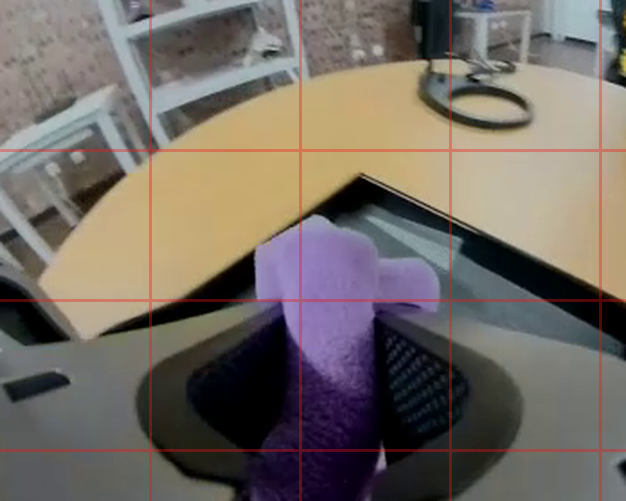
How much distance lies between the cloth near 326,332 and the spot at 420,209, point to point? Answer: 13.2 centimetres
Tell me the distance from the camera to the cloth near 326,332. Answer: 9.8 centimetres
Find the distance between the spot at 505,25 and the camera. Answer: 235.9 centimetres
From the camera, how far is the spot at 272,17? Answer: 156.3 centimetres
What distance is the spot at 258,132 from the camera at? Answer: 37.0 centimetres
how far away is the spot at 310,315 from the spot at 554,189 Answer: 25.1 centimetres
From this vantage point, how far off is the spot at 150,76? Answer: 153.0 centimetres
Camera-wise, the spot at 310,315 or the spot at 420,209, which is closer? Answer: the spot at 310,315
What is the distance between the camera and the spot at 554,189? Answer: 19.3 centimetres
